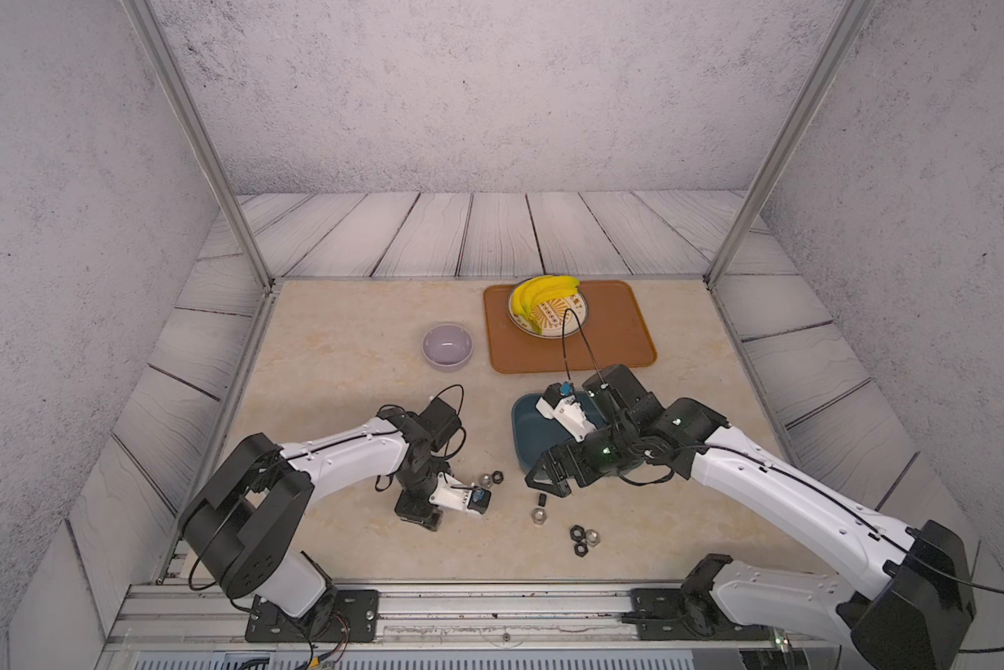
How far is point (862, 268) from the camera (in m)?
0.805
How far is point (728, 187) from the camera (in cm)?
106.9
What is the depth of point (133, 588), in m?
0.780
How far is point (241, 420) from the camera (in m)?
0.978
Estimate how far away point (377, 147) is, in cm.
99.9
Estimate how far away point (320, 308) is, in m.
1.194
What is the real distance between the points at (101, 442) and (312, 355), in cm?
43.4
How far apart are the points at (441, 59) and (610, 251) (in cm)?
62.1
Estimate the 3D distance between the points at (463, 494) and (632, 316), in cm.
63.6
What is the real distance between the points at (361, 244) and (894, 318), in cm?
105.0
